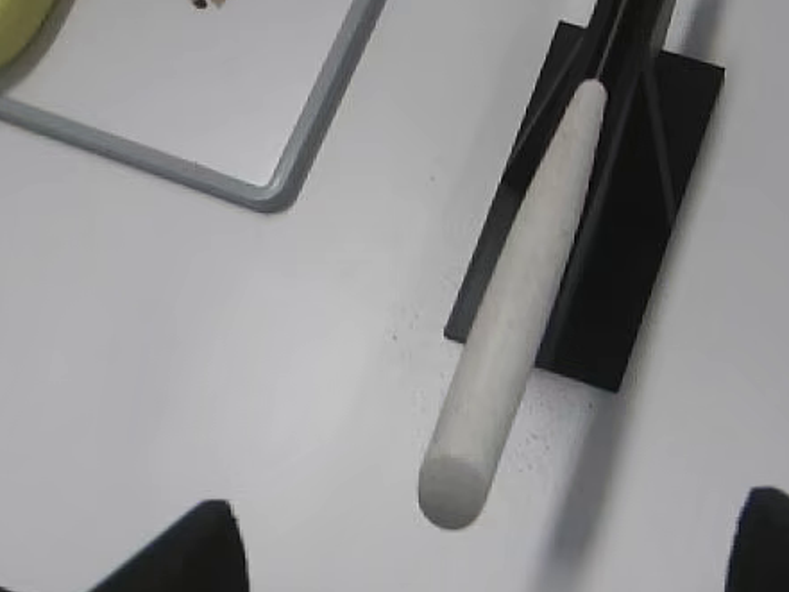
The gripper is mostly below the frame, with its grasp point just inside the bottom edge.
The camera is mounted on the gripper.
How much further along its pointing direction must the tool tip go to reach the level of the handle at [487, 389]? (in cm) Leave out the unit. 9.8
